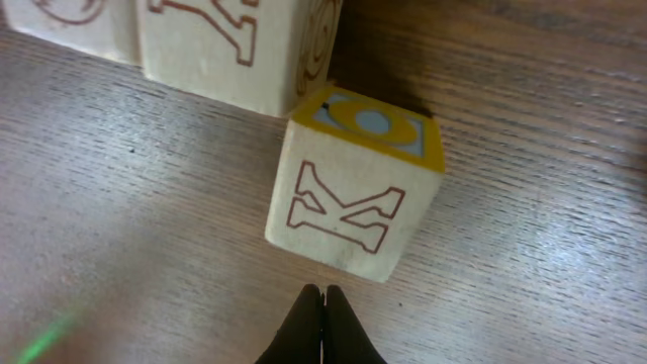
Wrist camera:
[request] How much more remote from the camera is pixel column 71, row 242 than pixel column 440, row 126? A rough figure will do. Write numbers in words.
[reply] Six centimetres.
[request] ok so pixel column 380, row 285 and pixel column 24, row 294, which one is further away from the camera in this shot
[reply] Pixel column 24, row 294.
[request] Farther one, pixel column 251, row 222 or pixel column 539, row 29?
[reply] Pixel column 251, row 222.
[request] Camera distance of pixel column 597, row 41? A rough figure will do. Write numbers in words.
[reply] Seven centimetres.
